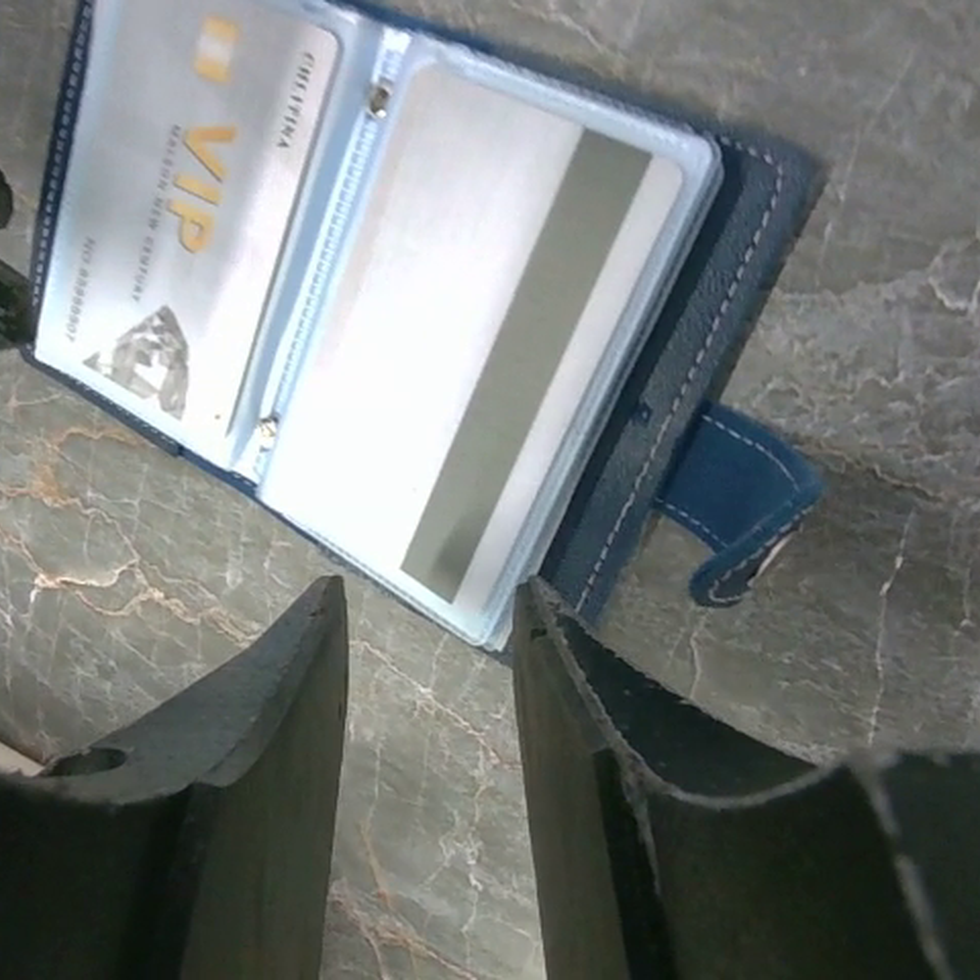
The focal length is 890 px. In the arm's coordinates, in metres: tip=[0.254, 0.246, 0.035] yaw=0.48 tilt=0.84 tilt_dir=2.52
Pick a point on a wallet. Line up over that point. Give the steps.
Wallet: pixel (409, 260)
Spot straight below the gripper: (473, 569)
Error right in the image ≈ -0.012 m
Error up in the image ≈ 0.057 m
Image right, in the arm's axes = (cos(yaw), sin(yaw)) = (cos(0.48), sin(0.48)) = (0.887, 0.462)
Image up, in the arm's axes = (-sin(yaw), cos(yaw)) = (-0.462, 0.887)
Move = error right * image right + error up * image up = -0.012 * (0.887, 0.462) + 0.057 * (-0.462, 0.887) = (-0.037, 0.045) m
Target = tip + move = (0.254, 0.246) + (-0.037, 0.045) = (0.217, 0.291) m
Distance to move = sqrt((-0.037)^2 + 0.045^2) = 0.058 m
Lined up already (within 0.02 m)? 0.058 >= 0.02, so no
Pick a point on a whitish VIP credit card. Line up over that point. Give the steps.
Whitish VIP credit card: pixel (211, 70)
Spot straight below the gripper: (473, 569)
Error right in the image ≈ -0.058 m
Error up in the image ≈ 0.096 m
Image right, in the arm's axes = (cos(yaw), sin(yaw)) = (cos(0.48), sin(0.48)) = (0.887, 0.462)
Image up, in the arm's axes = (-sin(yaw), cos(yaw)) = (-0.462, 0.887)
Move = error right * image right + error up * image up = -0.058 * (0.887, 0.462) + 0.096 * (-0.462, 0.887) = (-0.096, 0.058) m
Target = tip + move = (0.254, 0.246) + (-0.096, 0.058) = (0.158, 0.304) m
Distance to move = sqrt((-0.096)^2 + 0.058^2) = 0.112 m
Lined up already (within 0.02 m)? 0.112 >= 0.02, so no
